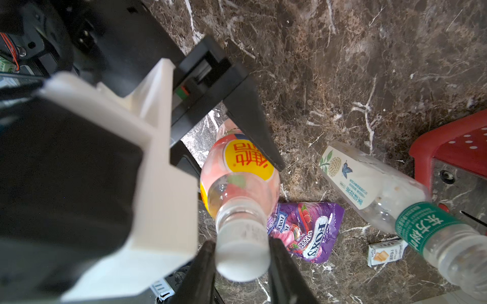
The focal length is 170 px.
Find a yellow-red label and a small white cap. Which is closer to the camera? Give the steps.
Yellow-red label: pixel (244, 157), depth ≈ 12.8 cm
Small white cap: pixel (242, 252), depth ≈ 8.1 cm
Depths: 8.1 < 12.8
Closer to the camera: small white cap
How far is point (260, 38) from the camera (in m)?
0.243
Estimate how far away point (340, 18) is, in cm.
23.7
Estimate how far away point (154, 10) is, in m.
0.229
